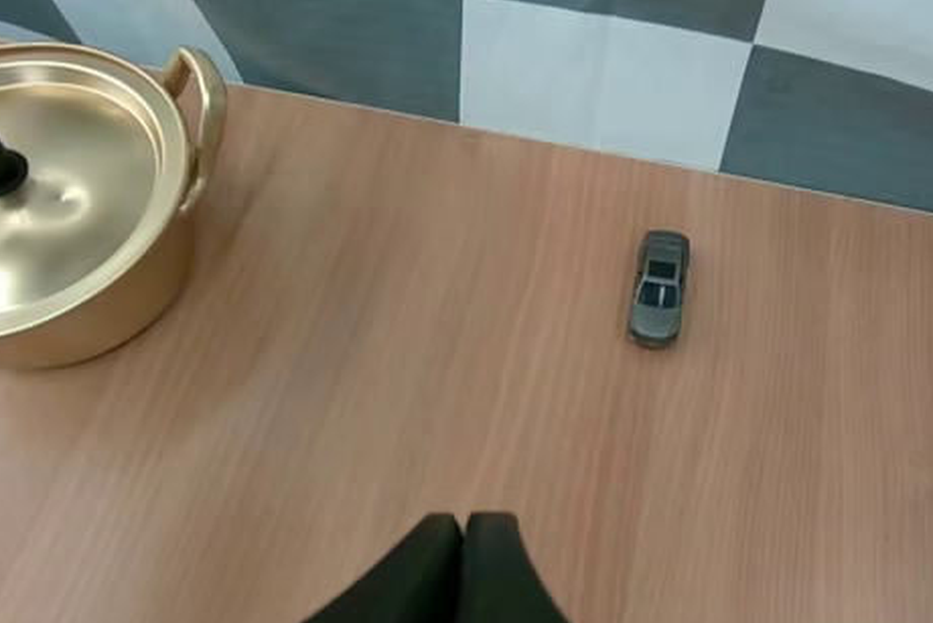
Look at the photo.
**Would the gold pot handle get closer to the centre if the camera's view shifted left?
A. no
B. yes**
B.

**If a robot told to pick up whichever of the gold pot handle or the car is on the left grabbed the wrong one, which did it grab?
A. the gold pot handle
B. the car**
B.

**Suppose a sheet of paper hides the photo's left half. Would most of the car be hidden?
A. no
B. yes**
A.

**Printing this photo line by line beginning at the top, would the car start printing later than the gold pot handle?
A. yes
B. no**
A.

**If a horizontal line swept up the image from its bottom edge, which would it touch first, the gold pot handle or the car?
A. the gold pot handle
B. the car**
B.

